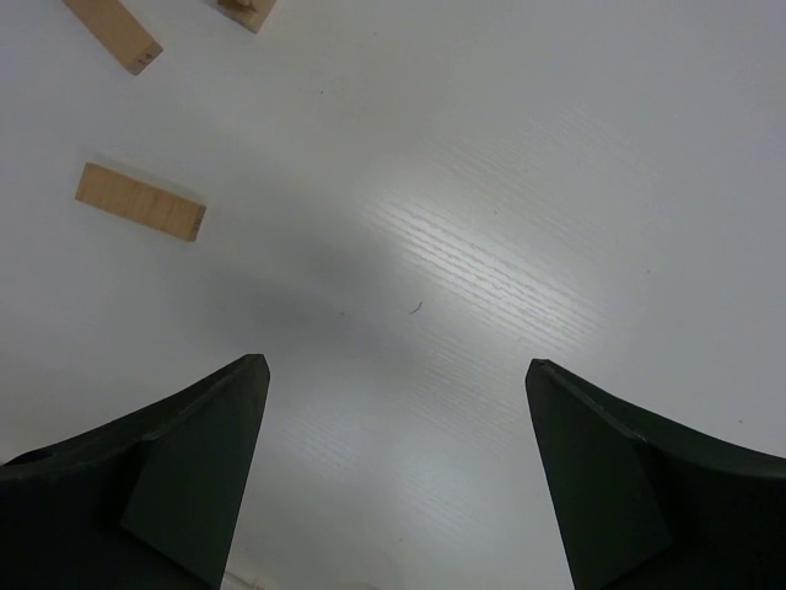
[INFO] the wood block at [105, 189] - width (cm): 2.4
[INFO] est. length of the wood block at [105, 189] (cm): 7.7
